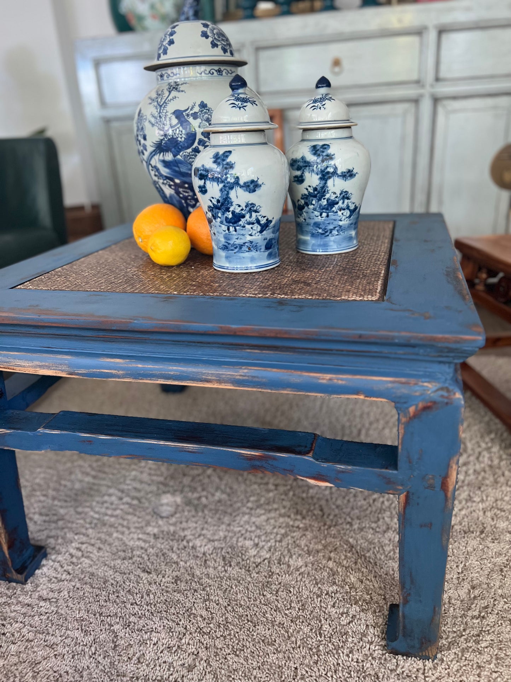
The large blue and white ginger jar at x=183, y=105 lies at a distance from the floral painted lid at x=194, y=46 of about 9.8 centimetres.
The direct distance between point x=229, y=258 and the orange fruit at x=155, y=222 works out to 15.2 centimetres.
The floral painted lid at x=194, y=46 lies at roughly 113.0 centimetres from the camera.
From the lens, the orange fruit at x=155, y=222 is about 111.2 centimetres away.
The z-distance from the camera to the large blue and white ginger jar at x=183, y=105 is 112.0 centimetres.
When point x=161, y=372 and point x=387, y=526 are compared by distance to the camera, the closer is point x=161, y=372.
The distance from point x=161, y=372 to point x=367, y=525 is 49.0 centimetres.
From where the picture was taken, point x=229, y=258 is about 104.0 centimetres away.
